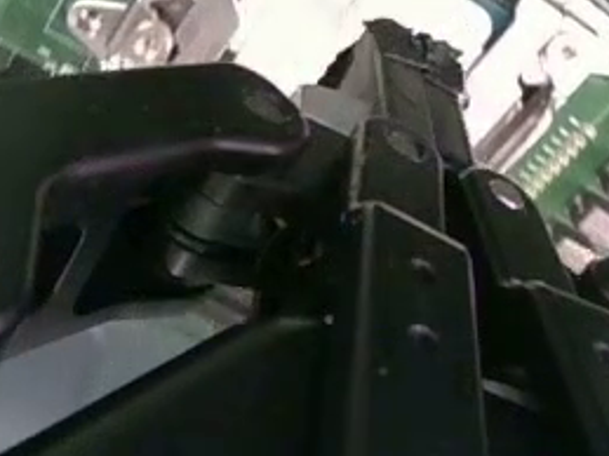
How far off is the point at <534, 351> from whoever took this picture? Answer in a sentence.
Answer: The point at <534, 351> sits 10 cm from the camera.
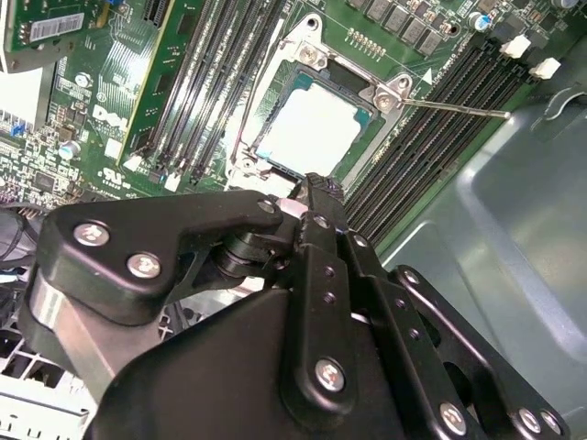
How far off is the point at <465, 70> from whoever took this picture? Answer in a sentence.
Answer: The point at <465, 70> sits 19 cm from the camera.
